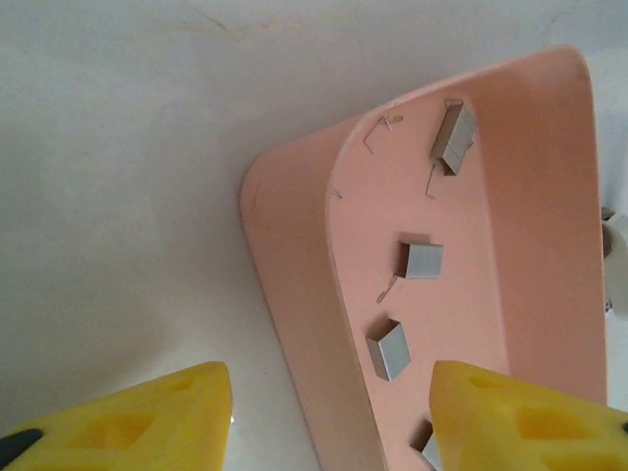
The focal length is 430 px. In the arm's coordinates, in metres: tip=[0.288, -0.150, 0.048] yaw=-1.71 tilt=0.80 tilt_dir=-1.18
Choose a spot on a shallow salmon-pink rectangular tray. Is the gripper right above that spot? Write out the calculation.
Shallow salmon-pink rectangular tray: at (512, 306)
Spot straight below the gripper: (330, 382)
Offset right in the picture: about 0.136 m
Offset up in the picture: about -0.013 m, ignoring height (the point only appears above the landing spot because of the viewpoint)
Picture right, in the arm's axes = (cos(yaw), sin(yaw)) = (cos(-1.71), sin(-1.71)) = (-0.139, -0.990)
Picture up, in the arm's axes = (-sin(yaw), cos(yaw)) = (0.990, -0.139)
Move = offset right * picture right + offset up * picture up = 0.136 * (-0.139, -0.990) + (-0.013) * (0.990, -0.139) = (-0.032, -0.133) m
New position = tip + move = (0.288, -0.150) + (-0.032, -0.133) = (0.256, -0.283) m
Length of the move = sqrt((-0.032)^2 + (-0.133)^2) = 0.137 m
Lined up (within 0.02 m)? 0.137 >= 0.02, so no
